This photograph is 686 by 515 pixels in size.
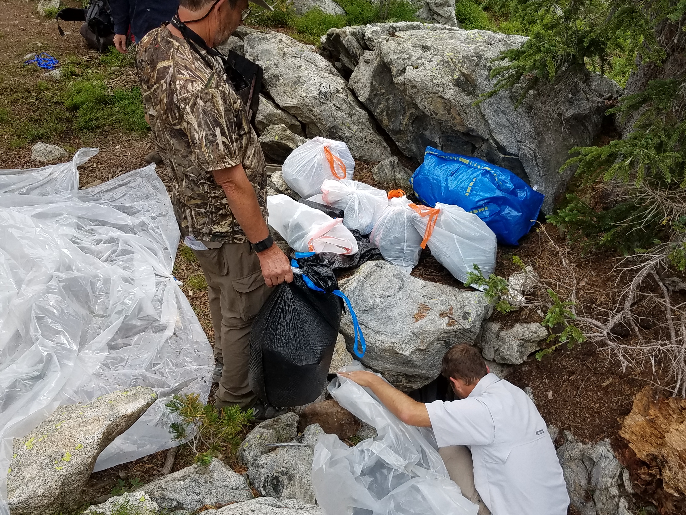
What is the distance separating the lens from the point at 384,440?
119 inches

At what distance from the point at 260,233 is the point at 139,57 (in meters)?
0.92

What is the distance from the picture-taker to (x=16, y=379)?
10.2 ft

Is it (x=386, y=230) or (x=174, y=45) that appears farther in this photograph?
(x=386, y=230)

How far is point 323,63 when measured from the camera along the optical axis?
6141 mm

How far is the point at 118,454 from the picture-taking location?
2.90 m

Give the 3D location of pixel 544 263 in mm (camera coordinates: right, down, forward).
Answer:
(1532, 46, 4255)

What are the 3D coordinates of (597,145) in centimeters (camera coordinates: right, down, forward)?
(198, -87, 435)

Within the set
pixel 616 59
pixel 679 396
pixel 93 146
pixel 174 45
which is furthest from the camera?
pixel 616 59

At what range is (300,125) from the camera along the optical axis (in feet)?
19.2

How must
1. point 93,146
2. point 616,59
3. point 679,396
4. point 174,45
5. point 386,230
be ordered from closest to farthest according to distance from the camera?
point 174,45 → point 679,396 → point 386,230 → point 93,146 → point 616,59

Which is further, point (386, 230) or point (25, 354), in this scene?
point (386, 230)

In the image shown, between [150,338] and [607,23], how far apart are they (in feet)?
11.1

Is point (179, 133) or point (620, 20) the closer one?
point (179, 133)

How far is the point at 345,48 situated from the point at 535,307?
153 inches

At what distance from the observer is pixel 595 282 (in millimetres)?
3805

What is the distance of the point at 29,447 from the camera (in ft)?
8.46

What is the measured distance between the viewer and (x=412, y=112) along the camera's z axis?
5.41 m

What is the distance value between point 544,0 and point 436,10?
5.45 meters

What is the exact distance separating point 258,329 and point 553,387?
77.8 inches

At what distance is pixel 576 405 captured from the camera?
3485 millimetres

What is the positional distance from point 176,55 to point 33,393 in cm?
190

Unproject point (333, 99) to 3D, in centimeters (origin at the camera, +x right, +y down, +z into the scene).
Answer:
(-9, -158, 574)
